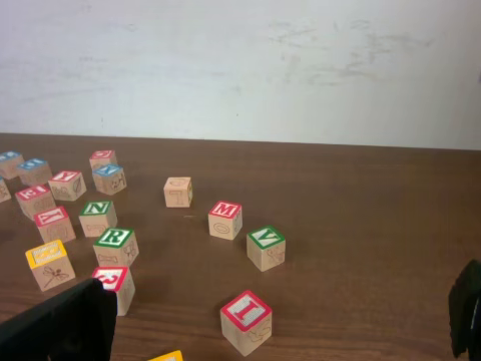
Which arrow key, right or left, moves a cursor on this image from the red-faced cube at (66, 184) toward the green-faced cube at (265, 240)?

right

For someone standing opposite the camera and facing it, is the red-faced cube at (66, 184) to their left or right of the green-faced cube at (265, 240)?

right

